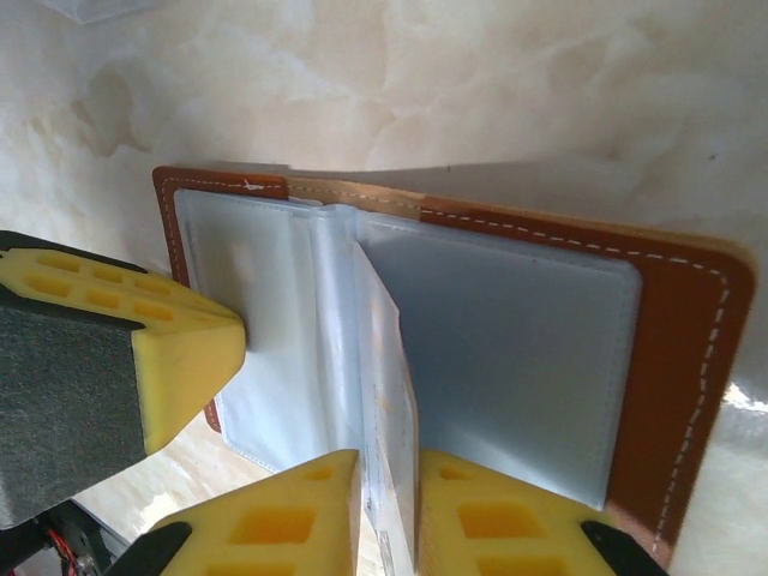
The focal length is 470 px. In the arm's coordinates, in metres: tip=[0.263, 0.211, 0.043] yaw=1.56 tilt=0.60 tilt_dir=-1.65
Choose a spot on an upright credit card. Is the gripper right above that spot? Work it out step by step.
Upright credit card: pixel (387, 384)
Spot straight below the gripper: (453, 397)
Offset right in the image ≈ -0.010 m
Offset up in the image ≈ 0.008 m
Image right, in the arm's axes = (cos(yaw), sin(yaw)) = (cos(1.56), sin(1.56)) = (0.011, 1.000)
Image up, in the arm's axes = (-sin(yaw), cos(yaw)) = (-1.000, 0.011)
Move = offset right × image right + offset up × image up = -0.010 × (0.011, 1.000) + 0.008 × (-1.000, 0.011) = (-0.008, -0.010) m
New position = tip + move = (0.263, 0.211) + (-0.008, -0.010) = (0.255, 0.201) m
Length of the move = √((-0.008)² + (-0.010)²) = 0.013 m
Lined up (within 0.02 m)? 0.013 < 0.02, so yes
